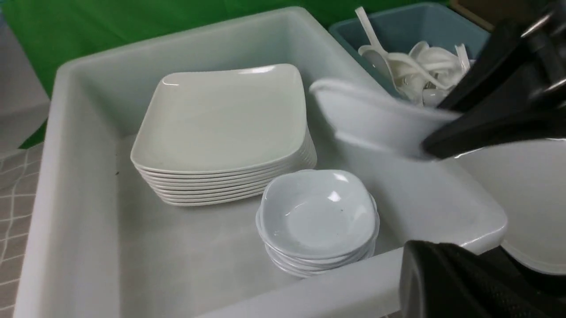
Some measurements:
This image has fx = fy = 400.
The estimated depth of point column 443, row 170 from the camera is 0.38 m.
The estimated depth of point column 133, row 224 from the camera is 0.57 m.
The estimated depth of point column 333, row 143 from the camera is 0.63 m.
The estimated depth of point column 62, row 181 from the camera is 0.45 m.
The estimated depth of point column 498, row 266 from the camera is 0.44 m.
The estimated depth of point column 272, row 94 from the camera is 0.63 m.
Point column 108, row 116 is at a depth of 0.69 m.
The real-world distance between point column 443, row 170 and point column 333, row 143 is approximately 0.26 m.
